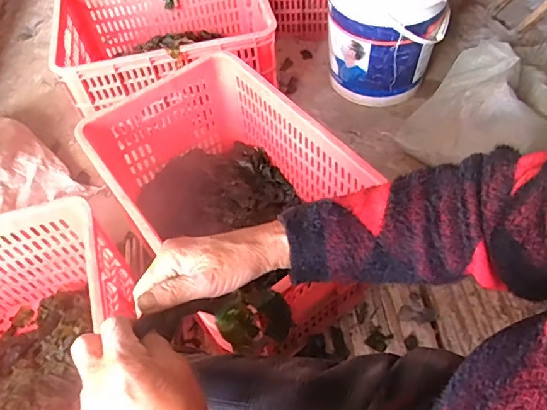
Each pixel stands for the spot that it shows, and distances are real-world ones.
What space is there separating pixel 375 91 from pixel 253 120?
0.461 m

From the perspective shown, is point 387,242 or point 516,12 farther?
point 516,12

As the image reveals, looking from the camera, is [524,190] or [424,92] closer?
[524,190]

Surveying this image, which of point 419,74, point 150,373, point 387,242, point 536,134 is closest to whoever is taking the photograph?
point 150,373

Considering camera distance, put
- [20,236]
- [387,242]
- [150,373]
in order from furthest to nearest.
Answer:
[20,236], [387,242], [150,373]

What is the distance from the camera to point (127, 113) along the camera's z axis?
0.960 m

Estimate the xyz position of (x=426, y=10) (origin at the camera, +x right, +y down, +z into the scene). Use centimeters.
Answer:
(37.3, -47.4, 115.2)

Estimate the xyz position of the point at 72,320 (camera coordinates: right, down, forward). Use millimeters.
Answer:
(-375, 216, 881)

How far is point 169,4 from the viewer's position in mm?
1382

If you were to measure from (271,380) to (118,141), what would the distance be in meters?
0.697

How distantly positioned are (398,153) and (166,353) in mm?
1035

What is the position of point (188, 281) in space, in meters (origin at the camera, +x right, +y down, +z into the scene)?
(-0.068, 0.061, 0.382)

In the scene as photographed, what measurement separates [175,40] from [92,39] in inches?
10.71

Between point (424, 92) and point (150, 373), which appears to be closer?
point (150, 373)

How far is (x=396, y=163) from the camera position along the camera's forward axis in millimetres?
1271

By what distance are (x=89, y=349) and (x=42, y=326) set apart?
25.83 inches

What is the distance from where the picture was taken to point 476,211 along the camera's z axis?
15.87 inches

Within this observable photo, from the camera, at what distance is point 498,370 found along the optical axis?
279mm

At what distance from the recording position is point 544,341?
0.807 ft

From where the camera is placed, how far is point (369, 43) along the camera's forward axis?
1.197m

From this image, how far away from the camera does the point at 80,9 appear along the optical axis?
4.347 ft

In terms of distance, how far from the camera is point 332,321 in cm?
93.2

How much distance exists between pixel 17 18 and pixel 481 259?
6.322ft
